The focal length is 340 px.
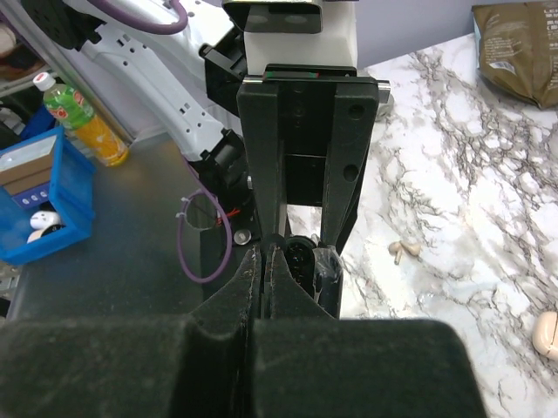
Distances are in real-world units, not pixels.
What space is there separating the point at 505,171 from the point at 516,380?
30.4 cm

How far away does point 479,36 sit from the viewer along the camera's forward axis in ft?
2.216

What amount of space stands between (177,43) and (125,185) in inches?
19.47

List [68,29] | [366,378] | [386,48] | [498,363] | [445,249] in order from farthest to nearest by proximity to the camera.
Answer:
[386,48] → [445,249] → [498,363] → [68,29] → [366,378]

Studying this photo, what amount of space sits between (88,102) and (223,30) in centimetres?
53.9

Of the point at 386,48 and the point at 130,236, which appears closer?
the point at 130,236

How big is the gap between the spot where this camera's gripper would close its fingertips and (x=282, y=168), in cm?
6.3

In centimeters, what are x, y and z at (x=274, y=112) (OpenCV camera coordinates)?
(-0.4, -5.0, 17.6)

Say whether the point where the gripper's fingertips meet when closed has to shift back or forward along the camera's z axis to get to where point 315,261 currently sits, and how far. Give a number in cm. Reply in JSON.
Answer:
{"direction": "forward", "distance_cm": 2.7}

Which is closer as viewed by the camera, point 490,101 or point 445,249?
point 445,249

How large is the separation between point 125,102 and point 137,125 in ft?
0.204

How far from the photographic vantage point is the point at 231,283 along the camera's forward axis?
0.103 meters

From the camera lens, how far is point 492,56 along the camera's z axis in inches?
24.58

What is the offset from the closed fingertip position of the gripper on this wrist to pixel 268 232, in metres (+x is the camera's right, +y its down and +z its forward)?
(-0.001, -0.008, 0.046)

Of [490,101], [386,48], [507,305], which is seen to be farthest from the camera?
[386,48]

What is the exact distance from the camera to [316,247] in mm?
185

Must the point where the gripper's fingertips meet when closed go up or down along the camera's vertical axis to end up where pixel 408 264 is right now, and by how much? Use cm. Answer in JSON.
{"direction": "down", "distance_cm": 5.7}

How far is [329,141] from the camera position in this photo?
20.1 cm

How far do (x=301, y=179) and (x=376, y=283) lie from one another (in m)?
0.310

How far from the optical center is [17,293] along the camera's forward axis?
637 millimetres

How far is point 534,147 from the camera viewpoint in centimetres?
53.8

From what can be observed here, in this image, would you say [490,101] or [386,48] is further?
[386,48]

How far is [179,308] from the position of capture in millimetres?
537

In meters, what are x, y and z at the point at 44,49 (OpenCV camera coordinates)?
(-0.428, -0.293, 0.612)

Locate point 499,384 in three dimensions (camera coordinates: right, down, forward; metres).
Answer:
(0.250, 0.199, 0.387)

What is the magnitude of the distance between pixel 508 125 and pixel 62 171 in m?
0.813

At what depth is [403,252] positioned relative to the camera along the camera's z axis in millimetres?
499
